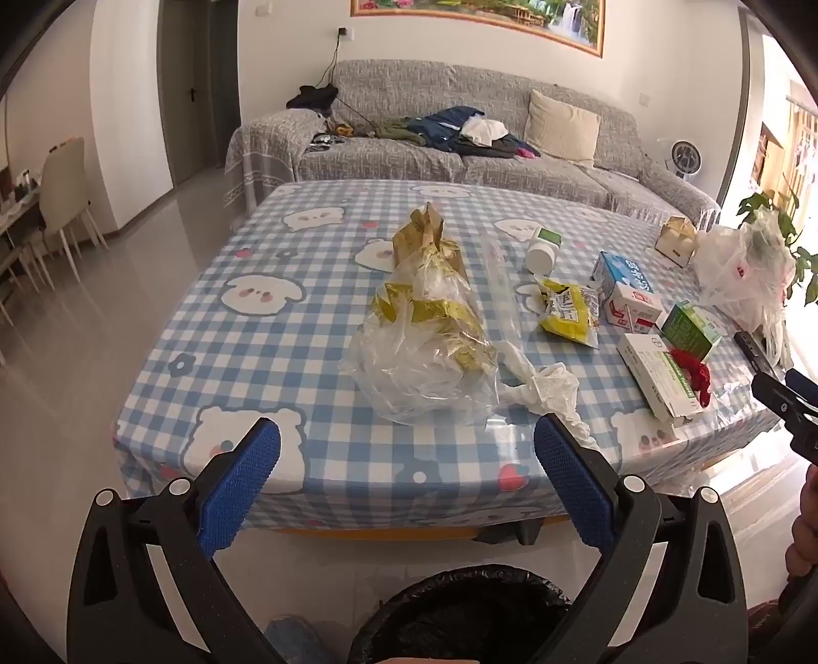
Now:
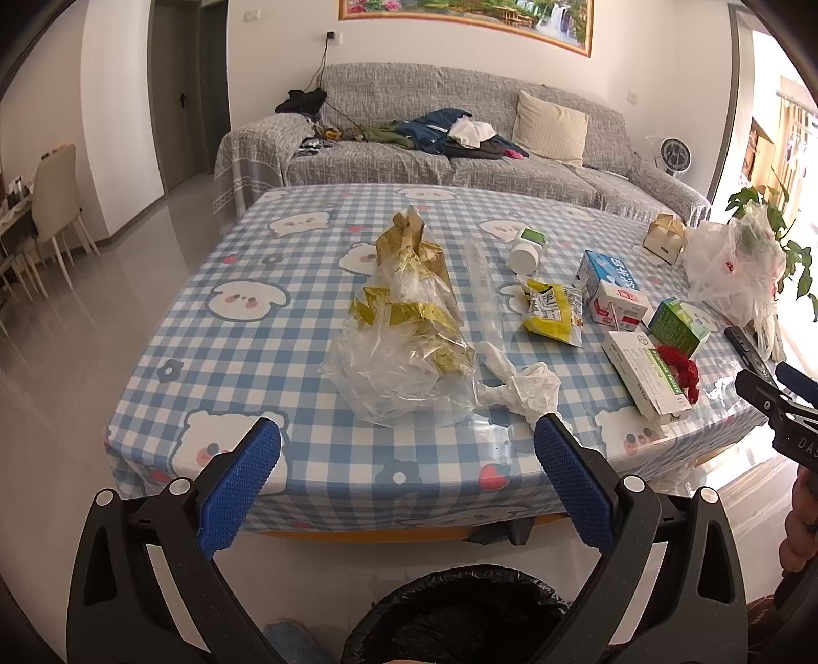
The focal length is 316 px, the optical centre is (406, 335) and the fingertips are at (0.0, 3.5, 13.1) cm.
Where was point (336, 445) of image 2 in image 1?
[354, 443]
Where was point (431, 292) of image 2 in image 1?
[453, 290]
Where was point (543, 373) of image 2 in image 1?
[562, 374]
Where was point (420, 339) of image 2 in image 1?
[444, 337]
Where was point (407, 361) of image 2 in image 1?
[431, 359]
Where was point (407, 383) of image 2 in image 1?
[430, 381]
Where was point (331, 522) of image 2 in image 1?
[344, 520]
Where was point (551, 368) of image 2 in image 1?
[569, 368]
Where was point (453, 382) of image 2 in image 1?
[473, 381]
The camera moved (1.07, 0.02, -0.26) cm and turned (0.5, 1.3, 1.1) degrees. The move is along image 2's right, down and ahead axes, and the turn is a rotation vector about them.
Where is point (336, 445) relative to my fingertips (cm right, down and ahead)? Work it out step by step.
Match in image 1: (354, 443)
Lens distortion: too large to triangulate
Depth ≈ 20.7 cm
Right of the camera ≈ -4.9 cm
Down from the camera ≈ 7.7 cm
From the fingertips = (right, down, depth) - fingertips = (-4.9, 7.7, 20.7) - (0.0, 3.5, 13.1) = (-4.9, 4.2, 7.6) cm
Between the fingers? no
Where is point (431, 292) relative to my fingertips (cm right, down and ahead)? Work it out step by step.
Match in image 1: (453, 290)
Lens distortion: too large to triangulate
Depth ≈ 22.8 cm
Right of the camera = (x - centre x) * depth / focal length = (431 - 406) * 22.8 / 316 = 1.8 cm
Down from the camera = (y - centre y) * depth / focal length = (292 - 335) * 22.8 / 316 = -3.1 cm
From the fingertips = (right, down, depth) - fingertips = (1.8, -3.1, 22.8) - (0.0, 3.5, 13.1) = (1.8, -6.6, 9.7) cm
Between the fingers? no
